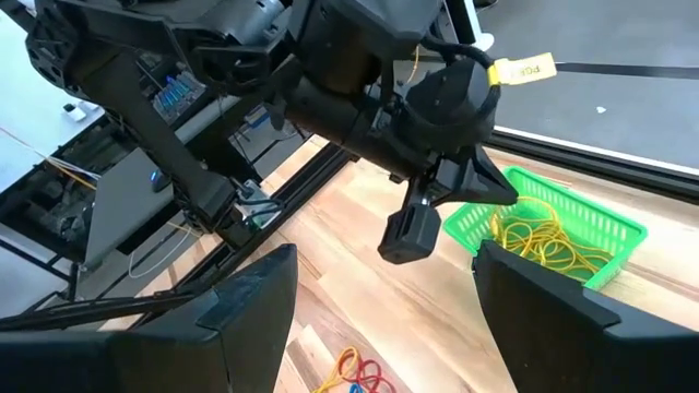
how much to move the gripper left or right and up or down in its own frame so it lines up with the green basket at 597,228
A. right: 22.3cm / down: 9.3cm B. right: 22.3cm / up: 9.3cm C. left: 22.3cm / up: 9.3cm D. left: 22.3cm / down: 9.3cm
A.
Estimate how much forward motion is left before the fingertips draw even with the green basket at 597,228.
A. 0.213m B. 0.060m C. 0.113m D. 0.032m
A.
